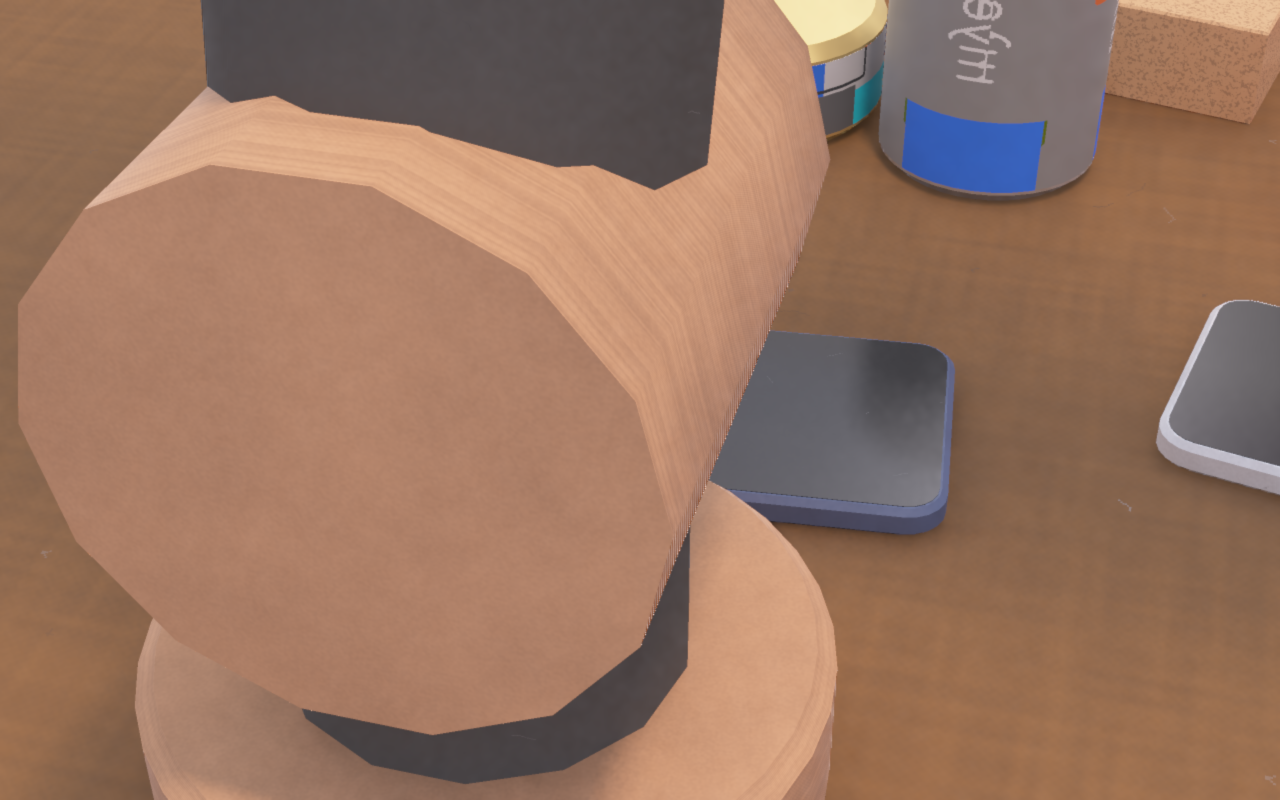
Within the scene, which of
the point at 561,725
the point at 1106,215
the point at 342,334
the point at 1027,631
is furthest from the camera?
the point at 1106,215

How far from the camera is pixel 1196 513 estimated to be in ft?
1.490

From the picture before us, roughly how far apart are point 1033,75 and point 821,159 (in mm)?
214

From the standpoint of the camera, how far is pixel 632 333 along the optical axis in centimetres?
26.3

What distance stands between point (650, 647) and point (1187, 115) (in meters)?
0.349

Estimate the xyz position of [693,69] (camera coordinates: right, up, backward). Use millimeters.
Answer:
(8, 48, -280)

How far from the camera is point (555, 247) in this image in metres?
0.257

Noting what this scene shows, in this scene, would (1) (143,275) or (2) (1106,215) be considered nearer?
(1) (143,275)

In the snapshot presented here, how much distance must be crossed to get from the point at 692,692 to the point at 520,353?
0.394ft

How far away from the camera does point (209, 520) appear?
11.57 inches

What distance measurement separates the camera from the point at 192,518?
0.295 m

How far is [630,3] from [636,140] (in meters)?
0.022

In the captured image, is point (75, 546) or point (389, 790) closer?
point (389, 790)

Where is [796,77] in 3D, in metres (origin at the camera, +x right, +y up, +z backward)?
(0.027, 0.056, -0.336)

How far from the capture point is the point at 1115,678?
410 mm

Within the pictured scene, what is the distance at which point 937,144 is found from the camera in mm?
563

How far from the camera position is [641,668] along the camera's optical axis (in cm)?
34.2

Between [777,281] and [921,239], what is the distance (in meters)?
0.241

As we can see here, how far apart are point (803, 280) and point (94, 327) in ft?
0.948

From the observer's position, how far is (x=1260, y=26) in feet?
1.945

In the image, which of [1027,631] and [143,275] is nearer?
[143,275]

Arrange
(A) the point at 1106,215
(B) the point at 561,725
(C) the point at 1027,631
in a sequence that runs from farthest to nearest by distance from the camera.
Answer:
(A) the point at 1106,215
(C) the point at 1027,631
(B) the point at 561,725

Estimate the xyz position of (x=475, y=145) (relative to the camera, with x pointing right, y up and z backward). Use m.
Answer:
(-0.023, 0.035, -0.264)
